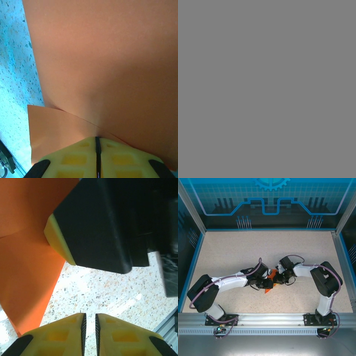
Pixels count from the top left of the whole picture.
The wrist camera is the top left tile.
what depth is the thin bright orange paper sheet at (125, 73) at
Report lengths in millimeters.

62

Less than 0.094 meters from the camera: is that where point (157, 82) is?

Yes

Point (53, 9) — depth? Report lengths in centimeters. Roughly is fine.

8

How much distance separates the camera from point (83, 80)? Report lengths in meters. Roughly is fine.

0.08

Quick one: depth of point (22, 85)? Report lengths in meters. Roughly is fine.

0.14

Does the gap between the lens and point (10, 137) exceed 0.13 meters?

Yes

